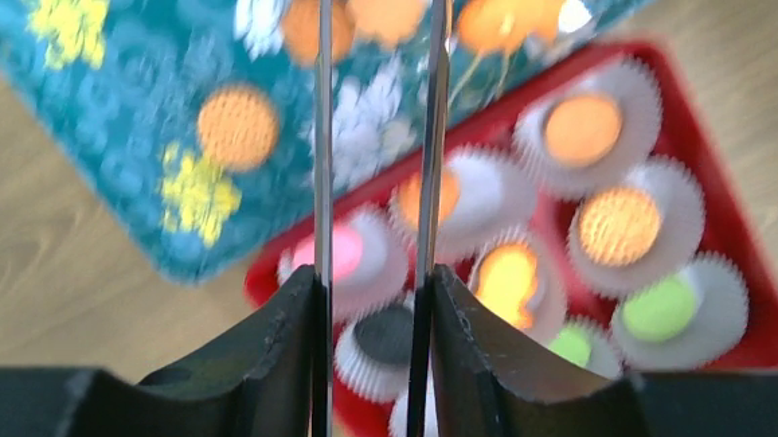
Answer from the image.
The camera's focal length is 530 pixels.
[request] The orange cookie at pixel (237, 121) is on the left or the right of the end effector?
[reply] left
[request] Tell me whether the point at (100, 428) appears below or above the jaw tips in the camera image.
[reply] below
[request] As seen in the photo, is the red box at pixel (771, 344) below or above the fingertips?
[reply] below
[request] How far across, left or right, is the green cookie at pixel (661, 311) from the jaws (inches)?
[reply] 7.0 in to the right
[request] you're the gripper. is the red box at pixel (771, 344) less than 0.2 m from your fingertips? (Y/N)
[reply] N
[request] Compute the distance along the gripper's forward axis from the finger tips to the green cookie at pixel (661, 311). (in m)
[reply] 0.079 m
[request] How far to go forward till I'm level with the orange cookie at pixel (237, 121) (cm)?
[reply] 15.6 cm
